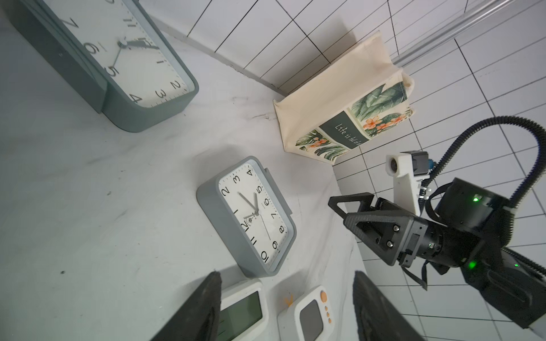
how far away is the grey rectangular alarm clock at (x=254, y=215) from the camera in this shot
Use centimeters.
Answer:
27.9 cm
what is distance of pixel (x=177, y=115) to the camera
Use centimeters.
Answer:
26.0 cm
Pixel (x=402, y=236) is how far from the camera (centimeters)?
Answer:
23.7 cm
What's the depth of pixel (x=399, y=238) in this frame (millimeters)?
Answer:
239 mm
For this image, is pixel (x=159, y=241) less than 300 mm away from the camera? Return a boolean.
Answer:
true
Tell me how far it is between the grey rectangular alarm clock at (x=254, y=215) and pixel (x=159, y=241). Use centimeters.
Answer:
11.8 cm
